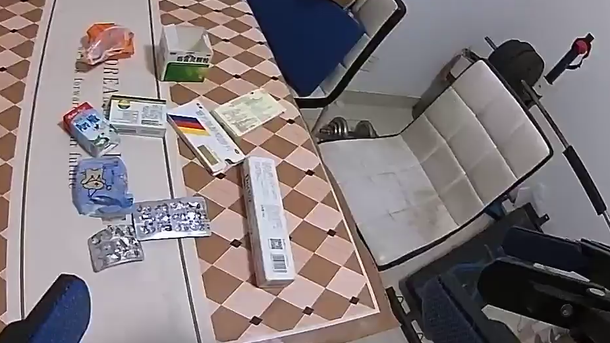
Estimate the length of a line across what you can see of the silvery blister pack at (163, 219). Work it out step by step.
Real size ≈ 10.8 cm
Endpoints: (133, 223), (207, 215)
Size in the image = √((207 − 133)² + (223 − 215)²) = 74 px
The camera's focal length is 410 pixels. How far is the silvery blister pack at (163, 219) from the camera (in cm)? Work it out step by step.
Distance = focal length × real size ÷ size in the image = 410 × 10.8 ÷ 74 = 59.8 cm
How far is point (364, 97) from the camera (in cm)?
202.4
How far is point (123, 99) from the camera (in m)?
0.64
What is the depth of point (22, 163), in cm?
53.0
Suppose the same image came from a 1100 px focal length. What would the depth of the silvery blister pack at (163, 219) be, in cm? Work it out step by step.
Distance = focal length × real size ÷ size in the image = 1100 × 10.8 ÷ 74 = 160.5 cm
